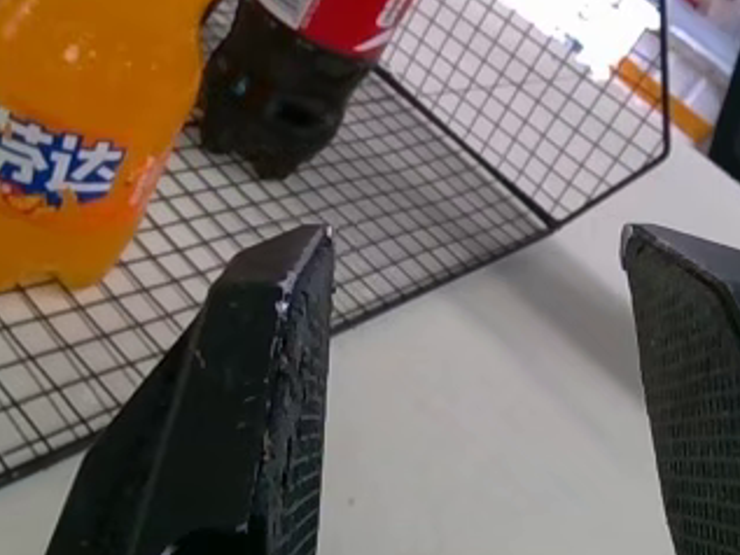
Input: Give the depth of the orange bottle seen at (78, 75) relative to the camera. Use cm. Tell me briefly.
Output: Close to 22.3 cm.
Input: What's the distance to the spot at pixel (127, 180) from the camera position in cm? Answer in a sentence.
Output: It's about 24.7 cm away.
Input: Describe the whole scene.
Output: Two dark gripper fingers reach over a white surface, beside a black wire mesh basket. In the basket are a bottle of orange drink with a blue label bearing white Chinese characters and a bottle of dark drink with a red label. The background at the upper right is blurry and bright.
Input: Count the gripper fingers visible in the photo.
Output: Two
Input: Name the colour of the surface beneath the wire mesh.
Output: White
